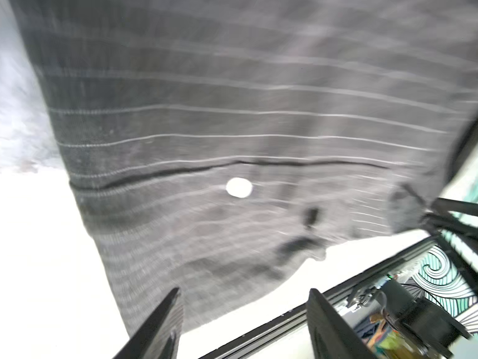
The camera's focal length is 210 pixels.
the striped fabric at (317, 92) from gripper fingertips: 10.7 cm
